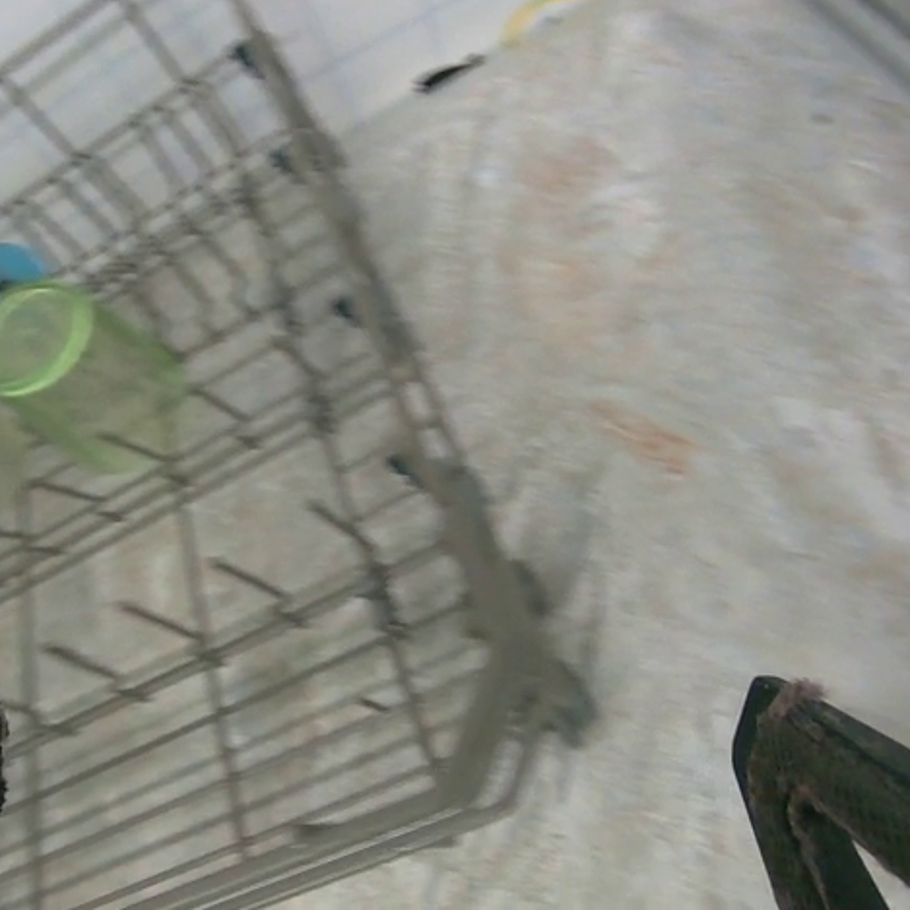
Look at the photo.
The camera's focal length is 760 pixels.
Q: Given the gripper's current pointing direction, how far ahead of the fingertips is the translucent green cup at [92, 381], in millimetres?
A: 275
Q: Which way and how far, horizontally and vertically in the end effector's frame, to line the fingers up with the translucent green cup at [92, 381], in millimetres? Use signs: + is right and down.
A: -132, 61
